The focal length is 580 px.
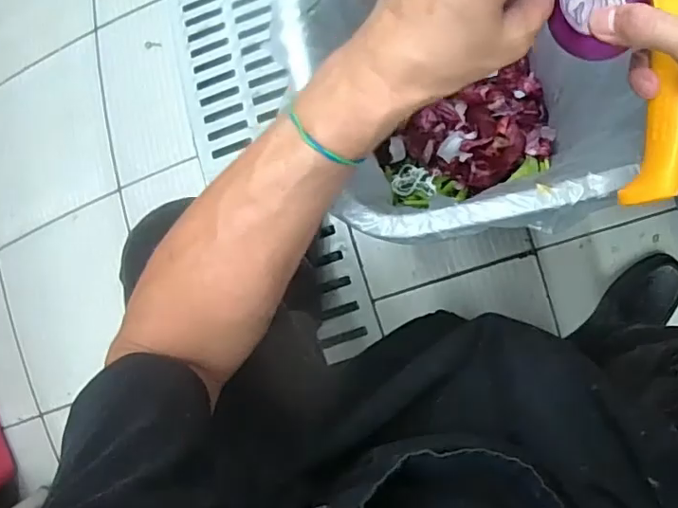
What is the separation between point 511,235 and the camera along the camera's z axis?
0.841 metres

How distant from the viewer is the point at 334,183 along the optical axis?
0.322 m

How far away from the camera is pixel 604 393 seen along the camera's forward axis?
43.7 cm

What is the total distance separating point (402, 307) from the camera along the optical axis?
2.855 feet

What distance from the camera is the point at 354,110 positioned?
29.3cm

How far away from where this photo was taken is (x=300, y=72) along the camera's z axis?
0.377 m

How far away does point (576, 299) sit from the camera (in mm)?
829

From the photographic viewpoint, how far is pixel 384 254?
872mm

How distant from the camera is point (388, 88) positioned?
0.285 meters
